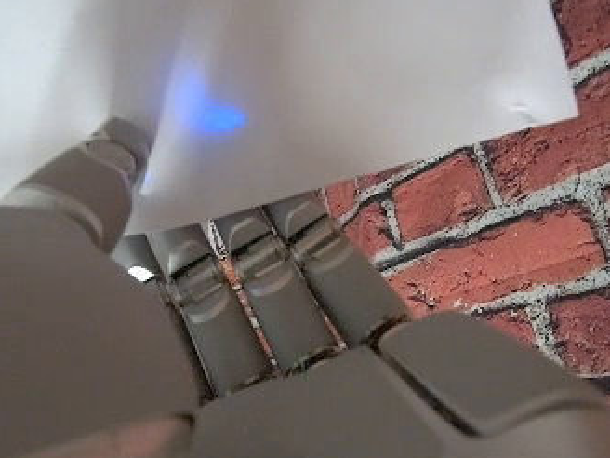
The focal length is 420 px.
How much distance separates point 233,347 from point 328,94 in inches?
3.46

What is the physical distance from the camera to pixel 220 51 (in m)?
0.144

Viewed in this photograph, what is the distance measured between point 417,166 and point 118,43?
1.143ft

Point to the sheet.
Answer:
(134, 86)

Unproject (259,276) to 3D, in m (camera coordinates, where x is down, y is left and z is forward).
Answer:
(0.013, 0.014, 0.117)

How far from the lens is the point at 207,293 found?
11.8 cm

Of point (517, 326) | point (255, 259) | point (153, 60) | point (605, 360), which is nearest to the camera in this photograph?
point (255, 259)

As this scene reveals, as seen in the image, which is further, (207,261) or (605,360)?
(605,360)

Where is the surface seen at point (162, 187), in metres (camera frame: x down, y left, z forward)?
(-0.013, 0.048, 0.137)

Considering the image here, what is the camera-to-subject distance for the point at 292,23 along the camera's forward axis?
0.148 metres

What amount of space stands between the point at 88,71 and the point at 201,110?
0.041 m

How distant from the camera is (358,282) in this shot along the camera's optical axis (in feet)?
0.352

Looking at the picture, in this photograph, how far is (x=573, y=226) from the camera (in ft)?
1.153

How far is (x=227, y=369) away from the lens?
103 mm

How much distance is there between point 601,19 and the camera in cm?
34.3

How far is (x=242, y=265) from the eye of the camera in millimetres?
120

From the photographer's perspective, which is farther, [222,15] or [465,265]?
[465,265]

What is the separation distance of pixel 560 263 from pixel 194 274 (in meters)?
0.333
